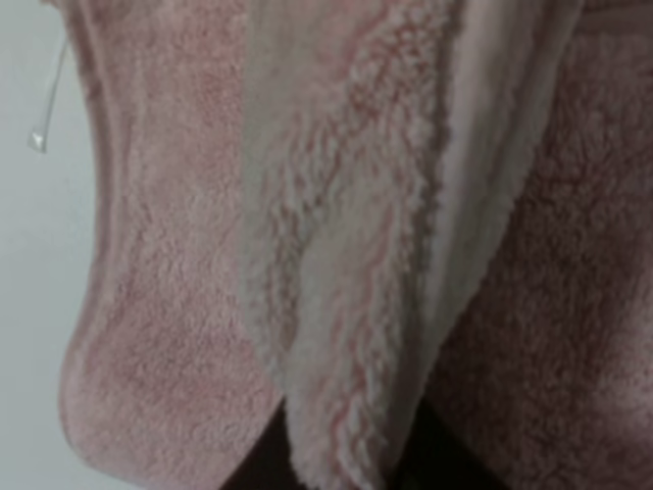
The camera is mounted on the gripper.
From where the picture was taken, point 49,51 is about 8.4 inches away.
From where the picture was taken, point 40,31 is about 8.4 inches away.
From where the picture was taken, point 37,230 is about 8.8 inches away.
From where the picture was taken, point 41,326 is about 9.0 inches away.
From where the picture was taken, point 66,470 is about 9.0 inches away.
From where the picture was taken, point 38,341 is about 9.0 inches away.
